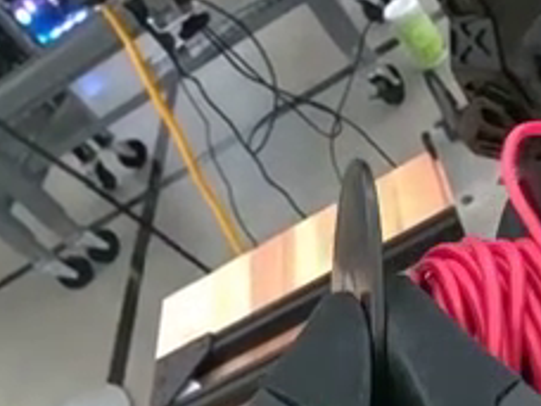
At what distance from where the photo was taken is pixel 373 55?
2.313m

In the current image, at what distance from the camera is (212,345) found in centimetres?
65.4

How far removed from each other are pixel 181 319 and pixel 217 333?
0.089m

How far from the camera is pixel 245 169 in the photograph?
240.9cm

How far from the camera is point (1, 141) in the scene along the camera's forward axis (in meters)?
2.472

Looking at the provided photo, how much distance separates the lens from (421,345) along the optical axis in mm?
82

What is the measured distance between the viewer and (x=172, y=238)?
245.9 cm

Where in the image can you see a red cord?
[535,283]

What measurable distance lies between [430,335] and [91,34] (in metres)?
2.151

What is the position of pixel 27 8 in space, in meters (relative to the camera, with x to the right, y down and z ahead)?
(-0.756, -0.608, 2.407)

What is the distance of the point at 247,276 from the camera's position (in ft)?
2.382

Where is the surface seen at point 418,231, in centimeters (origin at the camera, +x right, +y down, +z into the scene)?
(11.6, 2.2, 59.6)

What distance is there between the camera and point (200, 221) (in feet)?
7.933
